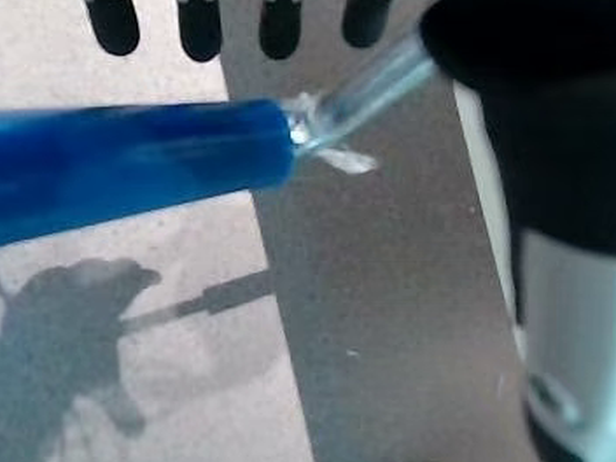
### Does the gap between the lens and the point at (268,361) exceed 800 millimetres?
No.

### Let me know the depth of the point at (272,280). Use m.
About 0.555 metres.

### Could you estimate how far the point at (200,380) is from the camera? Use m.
About 0.497 metres.

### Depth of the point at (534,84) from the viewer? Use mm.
About 82 millimetres.

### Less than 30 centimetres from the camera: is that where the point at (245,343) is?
No.

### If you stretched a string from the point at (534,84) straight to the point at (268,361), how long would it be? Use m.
About 0.497 metres.

